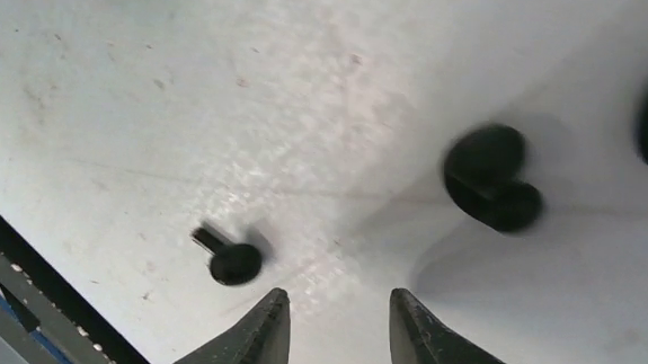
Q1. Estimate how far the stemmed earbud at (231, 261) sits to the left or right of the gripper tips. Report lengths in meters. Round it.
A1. Left: 0.04 m

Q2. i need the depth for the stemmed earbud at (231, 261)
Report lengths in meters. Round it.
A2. Around 0.17 m

